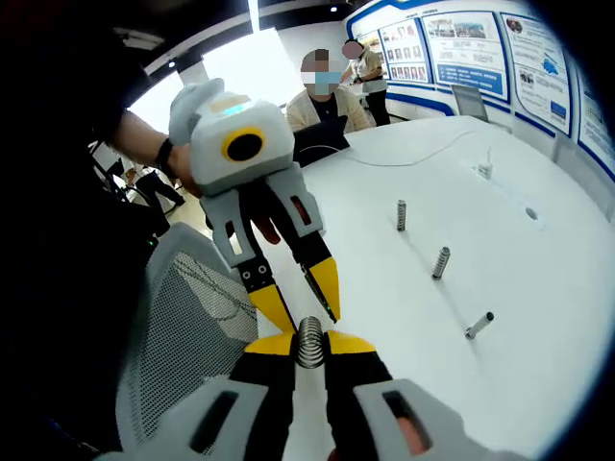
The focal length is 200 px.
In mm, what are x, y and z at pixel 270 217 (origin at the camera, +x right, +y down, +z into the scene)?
(-34, -17, 167)

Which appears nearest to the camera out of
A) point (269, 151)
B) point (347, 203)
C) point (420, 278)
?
point (269, 151)

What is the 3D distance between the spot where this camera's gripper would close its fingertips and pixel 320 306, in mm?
152

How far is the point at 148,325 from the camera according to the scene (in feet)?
0.57

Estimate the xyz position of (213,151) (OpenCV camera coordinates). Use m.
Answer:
(-0.058, -0.052, 0.103)

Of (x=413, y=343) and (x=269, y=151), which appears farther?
(x=413, y=343)

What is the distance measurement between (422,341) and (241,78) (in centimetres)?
460.3

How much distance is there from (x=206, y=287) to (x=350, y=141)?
2.191 ft

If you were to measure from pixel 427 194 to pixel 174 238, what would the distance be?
477 mm

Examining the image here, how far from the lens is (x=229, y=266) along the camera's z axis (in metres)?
0.14

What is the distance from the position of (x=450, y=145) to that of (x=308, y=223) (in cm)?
65.2

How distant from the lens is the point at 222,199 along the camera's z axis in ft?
0.47

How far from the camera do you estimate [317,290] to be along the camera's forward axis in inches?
5.63

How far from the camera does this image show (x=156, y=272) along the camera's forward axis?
0.22 meters

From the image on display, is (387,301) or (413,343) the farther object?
(387,301)

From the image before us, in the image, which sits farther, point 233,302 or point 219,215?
point 233,302

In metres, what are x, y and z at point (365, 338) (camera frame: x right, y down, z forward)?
(0.067, 0.124, 0.223)

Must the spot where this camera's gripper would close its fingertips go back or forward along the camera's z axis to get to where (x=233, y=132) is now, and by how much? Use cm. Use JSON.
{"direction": "back", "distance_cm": 2.9}

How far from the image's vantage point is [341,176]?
1.671 feet

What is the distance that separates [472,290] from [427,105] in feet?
10.33

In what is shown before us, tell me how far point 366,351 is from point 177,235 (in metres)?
0.30

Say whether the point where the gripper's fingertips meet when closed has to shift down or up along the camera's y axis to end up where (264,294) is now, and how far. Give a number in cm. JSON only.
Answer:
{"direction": "up", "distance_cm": 2.3}

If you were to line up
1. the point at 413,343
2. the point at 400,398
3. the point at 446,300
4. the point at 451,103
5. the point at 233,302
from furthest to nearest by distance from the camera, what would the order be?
1. the point at 451,103
2. the point at 233,302
3. the point at 446,300
4. the point at 413,343
5. the point at 400,398

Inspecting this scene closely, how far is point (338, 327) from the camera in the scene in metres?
0.24

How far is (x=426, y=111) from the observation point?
2.22 m

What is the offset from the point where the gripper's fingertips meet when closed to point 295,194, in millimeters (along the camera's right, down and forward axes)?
(-16, -96, 29)

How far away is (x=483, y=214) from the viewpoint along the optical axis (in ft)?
0.95
